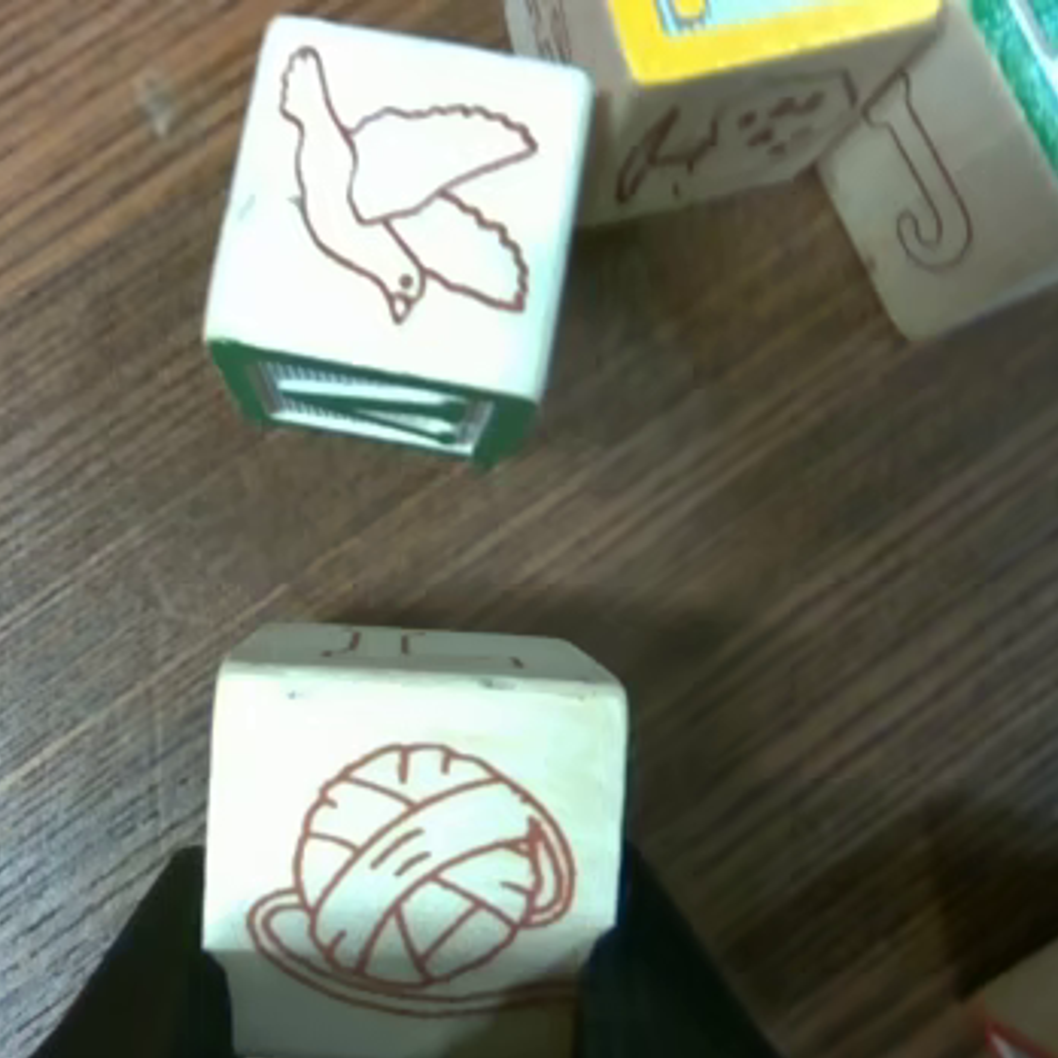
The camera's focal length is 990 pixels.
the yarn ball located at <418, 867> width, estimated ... 20 mm
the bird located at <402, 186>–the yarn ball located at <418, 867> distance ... 56 mm
